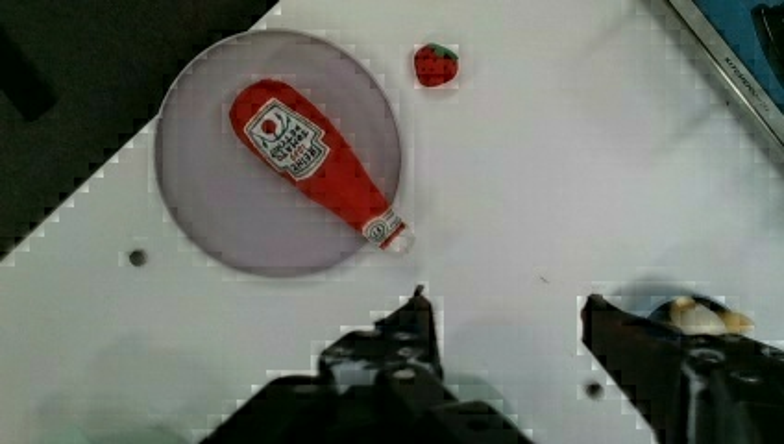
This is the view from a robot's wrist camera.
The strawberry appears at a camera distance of 0.565 meters.
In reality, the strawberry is 0.042 meters wide.
